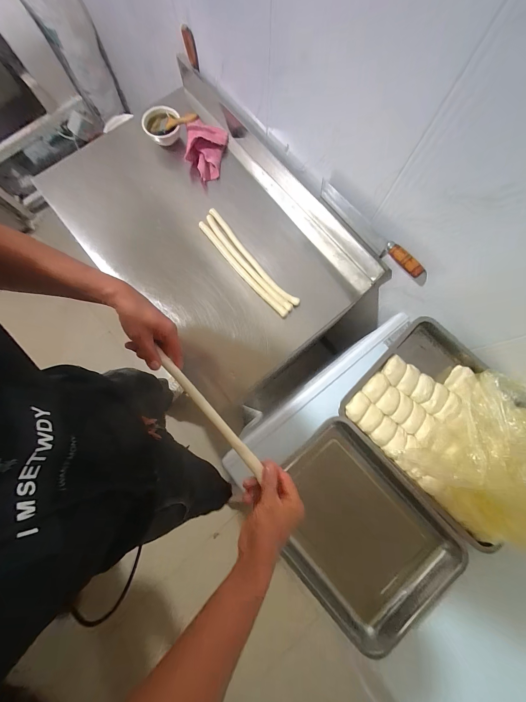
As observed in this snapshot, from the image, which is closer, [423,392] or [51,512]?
[51,512]

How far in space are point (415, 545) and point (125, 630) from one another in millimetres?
1221

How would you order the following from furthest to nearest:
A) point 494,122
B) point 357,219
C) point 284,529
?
point 357,219 → point 494,122 → point 284,529

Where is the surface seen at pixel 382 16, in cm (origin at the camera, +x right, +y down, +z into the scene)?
(17.6, -49.3, 39.7)

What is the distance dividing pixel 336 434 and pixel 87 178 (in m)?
1.049

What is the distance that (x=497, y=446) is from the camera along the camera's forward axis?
0.541m

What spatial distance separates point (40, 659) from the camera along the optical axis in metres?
0.973

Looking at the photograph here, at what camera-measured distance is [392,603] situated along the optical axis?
54.9 cm

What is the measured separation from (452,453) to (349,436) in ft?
0.701

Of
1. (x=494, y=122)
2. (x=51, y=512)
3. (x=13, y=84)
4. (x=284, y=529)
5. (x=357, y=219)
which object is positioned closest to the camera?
(x=51, y=512)

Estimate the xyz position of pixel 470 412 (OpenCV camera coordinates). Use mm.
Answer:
(453, 135, 587)

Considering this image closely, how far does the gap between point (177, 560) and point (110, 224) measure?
1484 mm

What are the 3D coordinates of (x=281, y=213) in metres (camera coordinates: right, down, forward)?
(0.059, -0.438, 0.856)

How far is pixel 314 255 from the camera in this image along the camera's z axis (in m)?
0.817

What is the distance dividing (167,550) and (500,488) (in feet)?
4.705

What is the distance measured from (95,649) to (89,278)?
141.7 centimetres

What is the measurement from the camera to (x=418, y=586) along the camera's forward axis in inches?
21.82

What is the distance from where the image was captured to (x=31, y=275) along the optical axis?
40.2 centimetres

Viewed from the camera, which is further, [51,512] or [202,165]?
[202,165]

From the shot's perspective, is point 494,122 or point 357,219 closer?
point 494,122

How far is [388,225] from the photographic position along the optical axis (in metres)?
0.640

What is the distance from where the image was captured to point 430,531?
59.2cm

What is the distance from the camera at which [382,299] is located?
0.802m
